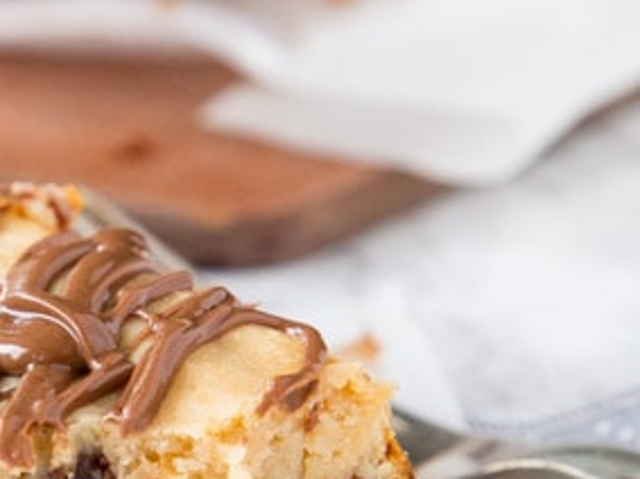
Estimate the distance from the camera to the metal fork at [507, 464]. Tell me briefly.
Approximately 326mm.
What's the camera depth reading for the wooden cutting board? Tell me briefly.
431mm.
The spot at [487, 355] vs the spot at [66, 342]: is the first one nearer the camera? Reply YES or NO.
NO
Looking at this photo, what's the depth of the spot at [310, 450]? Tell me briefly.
Looks like 302mm.
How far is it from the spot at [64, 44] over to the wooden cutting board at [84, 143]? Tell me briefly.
Estimated: 37mm.
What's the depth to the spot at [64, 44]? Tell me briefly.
465mm from the camera.
